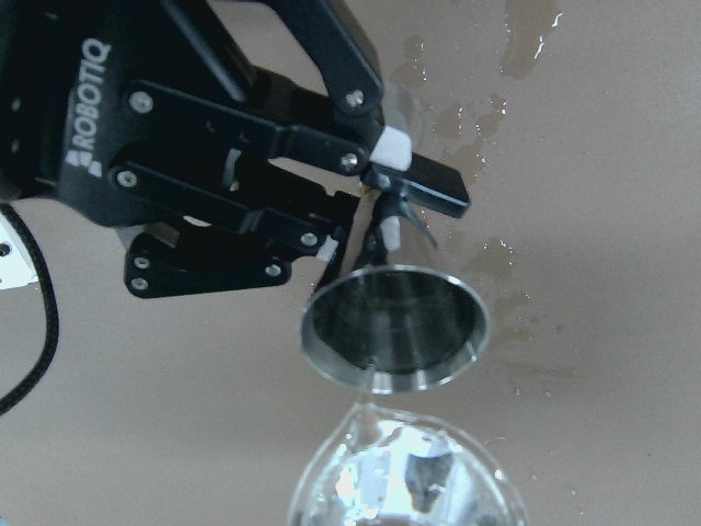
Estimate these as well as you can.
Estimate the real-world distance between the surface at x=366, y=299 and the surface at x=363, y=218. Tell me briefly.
2.6 centimeters
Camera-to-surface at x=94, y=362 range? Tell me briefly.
The surface at x=94, y=362 sits about 52.8 centimeters away.
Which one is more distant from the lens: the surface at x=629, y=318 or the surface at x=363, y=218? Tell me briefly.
The surface at x=629, y=318 sits farther back.
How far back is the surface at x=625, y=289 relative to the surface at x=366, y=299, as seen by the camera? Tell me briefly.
26.3 centimeters more distance.
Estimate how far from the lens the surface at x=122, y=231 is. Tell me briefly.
About 17.0 centimeters from the camera.
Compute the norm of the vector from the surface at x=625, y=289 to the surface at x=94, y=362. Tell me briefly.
approx 50.9 centimeters
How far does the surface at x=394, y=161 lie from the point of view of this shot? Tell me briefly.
About 15.3 centimeters from the camera.
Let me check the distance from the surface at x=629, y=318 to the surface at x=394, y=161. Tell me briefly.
About 34.9 centimeters, straight-line.
